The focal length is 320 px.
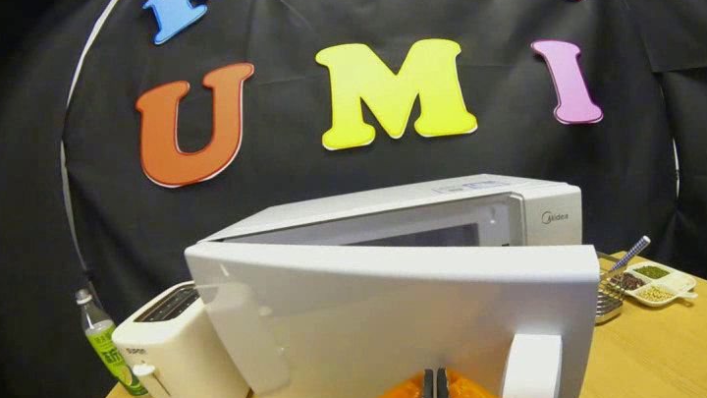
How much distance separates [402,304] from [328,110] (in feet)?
2.008

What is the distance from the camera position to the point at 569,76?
64.7cm

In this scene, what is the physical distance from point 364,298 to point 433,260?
1.60 inches

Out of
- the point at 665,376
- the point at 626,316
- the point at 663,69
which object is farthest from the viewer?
the point at 663,69

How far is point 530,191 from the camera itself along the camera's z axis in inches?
10.21

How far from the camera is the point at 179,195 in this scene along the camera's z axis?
631mm

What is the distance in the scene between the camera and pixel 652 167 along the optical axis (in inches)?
24.77

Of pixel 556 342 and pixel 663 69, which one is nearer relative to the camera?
pixel 556 342

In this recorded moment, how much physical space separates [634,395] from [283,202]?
69.6 centimetres

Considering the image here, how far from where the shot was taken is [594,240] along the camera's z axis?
646mm

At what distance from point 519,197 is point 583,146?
0.608m

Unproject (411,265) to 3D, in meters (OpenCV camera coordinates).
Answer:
(0.025, 0.033, 0.131)

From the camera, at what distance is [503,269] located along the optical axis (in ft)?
0.359

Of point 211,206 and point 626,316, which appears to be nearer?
point 626,316

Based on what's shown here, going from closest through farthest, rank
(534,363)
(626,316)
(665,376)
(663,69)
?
1. (534,363)
2. (665,376)
3. (626,316)
4. (663,69)

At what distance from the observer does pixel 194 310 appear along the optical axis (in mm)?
326

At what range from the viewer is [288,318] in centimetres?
18.1

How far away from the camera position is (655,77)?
1.960ft

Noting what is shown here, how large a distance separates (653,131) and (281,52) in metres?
1.091

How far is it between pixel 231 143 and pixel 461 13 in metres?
0.675

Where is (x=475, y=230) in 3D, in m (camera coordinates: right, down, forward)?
(0.119, 0.034, 0.289)

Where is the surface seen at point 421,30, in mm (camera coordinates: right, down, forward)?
(134, -484, 677)

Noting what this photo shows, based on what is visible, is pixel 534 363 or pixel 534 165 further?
pixel 534 165
